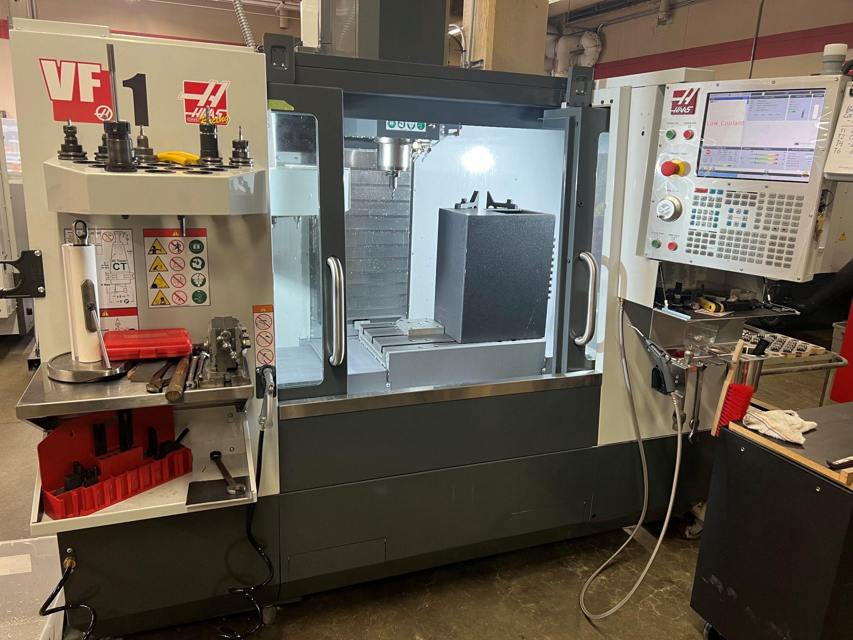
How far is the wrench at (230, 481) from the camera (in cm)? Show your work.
Edges: (210, 453), (242, 496)
Real span parallel to the image plane ≈ 14.0 cm
Span in pixels = sqrt((242 - 210)^2 + (496 - 453)^2) = 54 px
Focal length ≈ 600 px
Depth = focal length * real span / span in pixels = 600 * 14.0 / 54 = 155.6 cm
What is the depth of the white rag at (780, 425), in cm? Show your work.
Edges: (749, 407), (814, 429)
Real span parallel to the image plane ≈ 21.0 cm
Span in pixels = sqrt((814 - 749)^2 + (429 - 407)^2) = 69 px
Depth = focal length * real span / span in pixels = 600 * 21.0 / 69 = 182.6 cm
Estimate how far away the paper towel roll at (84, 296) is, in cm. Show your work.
Edges: (77, 244), (87, 363)
Real span parallel to the image plane ≈ 26.7 cm
Span in pixels = sqrt((87 - 77)^2 + (363 - 244)^2) = 119 px
Depth = focal length * real span / span in pixels = 600 * 26.7 / 119 = 134.6 cm
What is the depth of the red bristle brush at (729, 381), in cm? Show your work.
Edges: (741, 339), (712, 434)
Real span parallel to the image plane ≈ 32.0 cm
Span in pixels = sqrt((741 - 712)^2 + (434 - 339)^2) = 99 px
Depth = focal length * real span / span in pixels = 600 * 32.0 / 99 = 193.9 cm
